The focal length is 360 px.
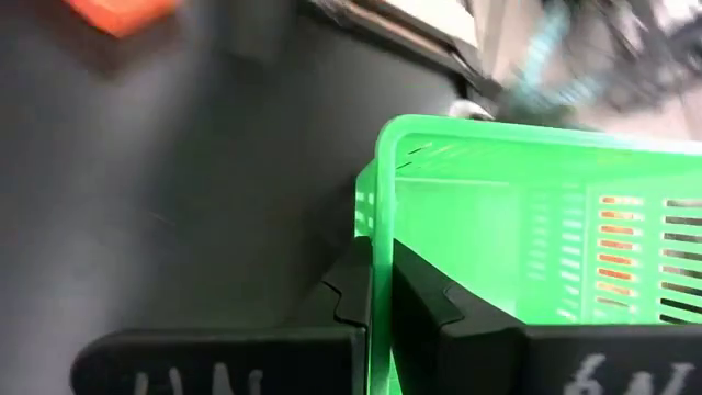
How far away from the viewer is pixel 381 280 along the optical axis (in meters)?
0.091

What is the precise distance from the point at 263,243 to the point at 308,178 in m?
0.089

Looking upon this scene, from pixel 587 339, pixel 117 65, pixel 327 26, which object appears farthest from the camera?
pixel 327 26

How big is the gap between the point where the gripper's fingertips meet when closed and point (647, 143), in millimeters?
88

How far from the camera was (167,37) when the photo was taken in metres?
0.365

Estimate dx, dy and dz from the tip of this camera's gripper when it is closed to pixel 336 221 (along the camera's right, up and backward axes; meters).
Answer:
(-0.027, -0.010, -0.298)

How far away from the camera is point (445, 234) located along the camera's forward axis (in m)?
0.211

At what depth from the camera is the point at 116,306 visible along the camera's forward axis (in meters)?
0.287

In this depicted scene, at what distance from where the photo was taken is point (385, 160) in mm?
88

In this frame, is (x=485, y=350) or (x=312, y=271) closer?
(x=485, y=350)

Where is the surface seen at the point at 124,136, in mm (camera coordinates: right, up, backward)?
(-203, 53, -321)

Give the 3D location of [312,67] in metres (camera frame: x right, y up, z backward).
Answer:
(-0.048, 0.159, -0.446)

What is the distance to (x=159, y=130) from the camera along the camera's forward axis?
338 millimetres

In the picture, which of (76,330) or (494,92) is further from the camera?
(494,92)

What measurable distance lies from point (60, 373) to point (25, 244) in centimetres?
9.9

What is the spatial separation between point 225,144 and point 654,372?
0.372 metres

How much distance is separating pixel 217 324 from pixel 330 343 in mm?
323

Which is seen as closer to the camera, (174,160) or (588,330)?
(588,330)

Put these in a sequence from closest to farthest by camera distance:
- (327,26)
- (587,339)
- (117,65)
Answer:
(587,339)
(117,65)
(327,26)

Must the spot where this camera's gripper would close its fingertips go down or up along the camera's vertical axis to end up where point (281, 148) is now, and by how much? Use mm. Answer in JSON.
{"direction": "up", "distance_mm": 70}

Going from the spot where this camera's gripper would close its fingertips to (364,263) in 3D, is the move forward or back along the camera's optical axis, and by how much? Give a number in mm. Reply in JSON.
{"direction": "back", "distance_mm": 23}

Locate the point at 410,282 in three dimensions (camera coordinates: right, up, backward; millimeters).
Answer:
(13, -18, -77)

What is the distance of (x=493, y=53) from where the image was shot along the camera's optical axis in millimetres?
589

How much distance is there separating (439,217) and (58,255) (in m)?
0.288

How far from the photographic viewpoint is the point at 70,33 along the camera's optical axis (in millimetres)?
321

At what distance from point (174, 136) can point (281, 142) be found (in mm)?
107

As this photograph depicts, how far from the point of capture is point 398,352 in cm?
8.6
